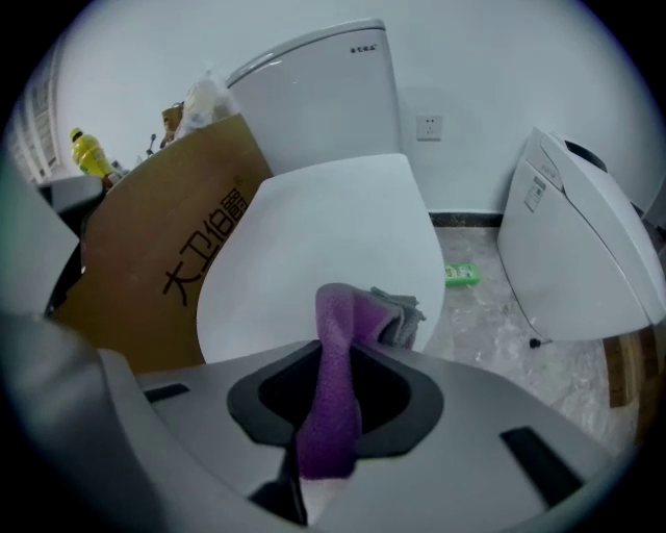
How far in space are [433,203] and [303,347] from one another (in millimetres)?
747

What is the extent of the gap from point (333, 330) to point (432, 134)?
2.119 ft

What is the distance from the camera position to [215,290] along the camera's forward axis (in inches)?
8.46

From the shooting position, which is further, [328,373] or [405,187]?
[405,187]

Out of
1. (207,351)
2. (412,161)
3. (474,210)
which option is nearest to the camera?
(207,351)

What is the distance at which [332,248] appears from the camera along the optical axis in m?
0.20

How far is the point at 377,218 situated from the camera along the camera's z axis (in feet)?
0.68

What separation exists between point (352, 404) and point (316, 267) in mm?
146

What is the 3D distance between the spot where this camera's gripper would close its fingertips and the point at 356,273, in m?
0.09

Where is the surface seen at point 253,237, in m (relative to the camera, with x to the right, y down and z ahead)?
(-0.147, -0.049, 0.262)

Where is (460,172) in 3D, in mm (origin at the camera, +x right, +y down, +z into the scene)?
(480, -357, 455)

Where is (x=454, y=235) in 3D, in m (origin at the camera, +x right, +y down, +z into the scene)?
(0.559, -0.139, 0.630)

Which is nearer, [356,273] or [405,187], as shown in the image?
[356,273]

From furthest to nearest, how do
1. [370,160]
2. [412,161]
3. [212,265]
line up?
1. [412,161]
2. [370,160]
3. [212,265]

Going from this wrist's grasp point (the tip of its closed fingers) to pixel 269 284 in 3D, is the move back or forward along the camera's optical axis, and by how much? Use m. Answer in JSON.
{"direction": "forward", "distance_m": 0.091}

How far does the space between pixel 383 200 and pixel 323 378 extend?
229mm

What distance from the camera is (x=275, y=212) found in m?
0.28

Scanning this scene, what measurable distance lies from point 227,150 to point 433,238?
0.56 m

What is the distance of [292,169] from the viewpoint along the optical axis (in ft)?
1.23

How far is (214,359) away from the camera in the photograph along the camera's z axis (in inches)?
5.90

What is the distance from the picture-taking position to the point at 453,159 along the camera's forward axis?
42.8 centimetres

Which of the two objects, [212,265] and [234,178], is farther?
[234,178]

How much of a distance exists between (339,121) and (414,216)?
272 millimetres

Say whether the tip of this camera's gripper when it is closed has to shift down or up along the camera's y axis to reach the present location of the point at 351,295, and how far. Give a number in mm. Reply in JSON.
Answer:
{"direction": "up", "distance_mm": 30}

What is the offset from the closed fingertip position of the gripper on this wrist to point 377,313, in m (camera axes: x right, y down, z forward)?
(0.038, -0.017, 0.006)

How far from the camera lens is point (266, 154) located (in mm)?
346

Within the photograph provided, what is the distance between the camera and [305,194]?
0.28 meters
